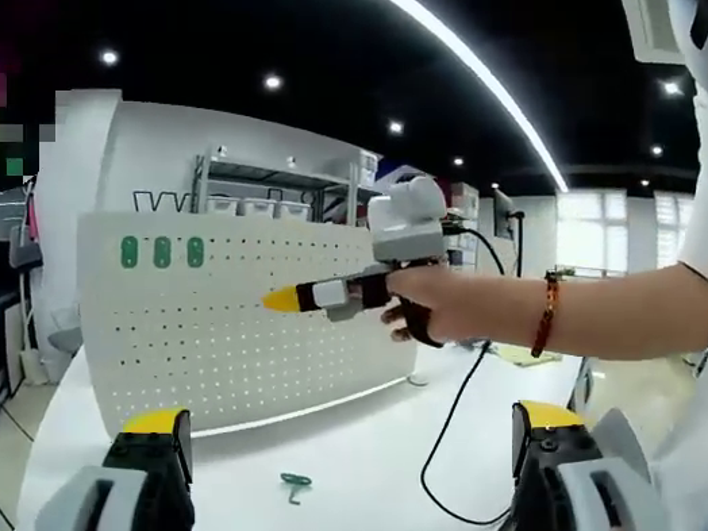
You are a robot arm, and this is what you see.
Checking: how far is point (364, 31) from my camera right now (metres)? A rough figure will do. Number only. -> 1.8
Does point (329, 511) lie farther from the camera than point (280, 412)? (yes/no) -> No
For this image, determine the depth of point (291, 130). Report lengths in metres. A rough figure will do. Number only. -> 3.1
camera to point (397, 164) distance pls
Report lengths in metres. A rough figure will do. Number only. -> 4.3
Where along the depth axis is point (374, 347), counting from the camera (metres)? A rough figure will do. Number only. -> 0.6
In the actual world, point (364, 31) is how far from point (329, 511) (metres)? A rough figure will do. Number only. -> 2.8
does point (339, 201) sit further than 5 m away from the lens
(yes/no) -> No
